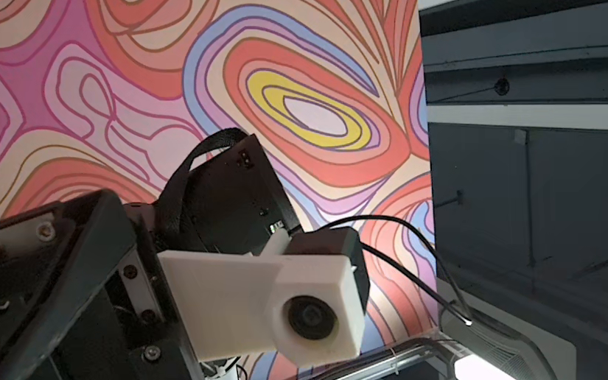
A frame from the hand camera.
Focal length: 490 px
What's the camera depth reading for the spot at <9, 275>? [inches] 6.3
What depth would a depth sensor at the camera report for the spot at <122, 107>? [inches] 27.0
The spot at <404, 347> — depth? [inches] 37.5
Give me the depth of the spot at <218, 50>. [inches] 28.8
